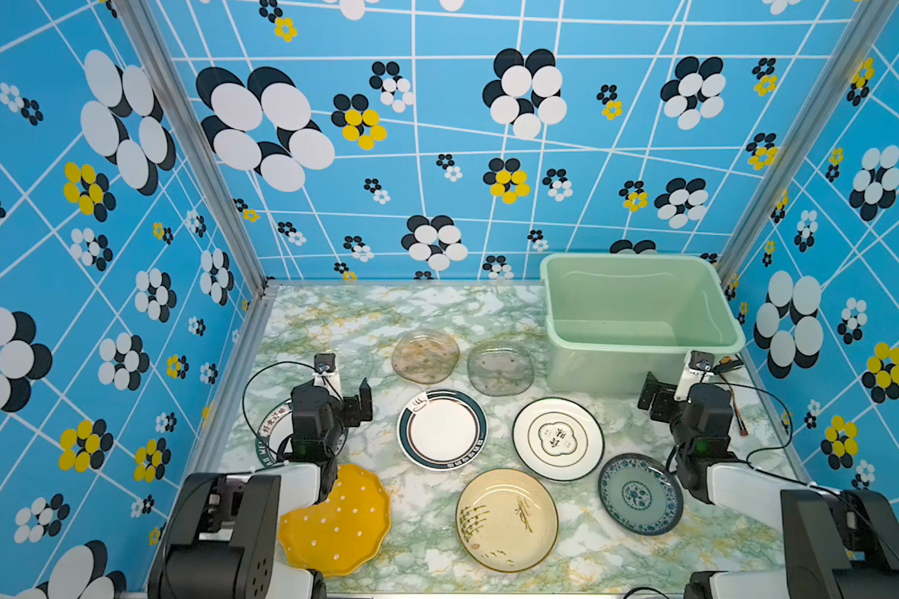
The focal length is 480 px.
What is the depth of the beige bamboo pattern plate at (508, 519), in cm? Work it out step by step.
Endpoints: (456, 519), (559, 519)
Real size ≈ 17.9 cm
Size in pixels = 559 − 456 = 103 px
Depth = focal length × real size ÷ size in pixels = 480 × 17.9 ÷ 103 = 83.4 cm
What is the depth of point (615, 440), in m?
0.956
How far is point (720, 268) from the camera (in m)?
1.209
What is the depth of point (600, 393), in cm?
102.2
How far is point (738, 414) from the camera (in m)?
0.976
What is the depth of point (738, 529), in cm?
84.4
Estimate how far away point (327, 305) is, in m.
1.186
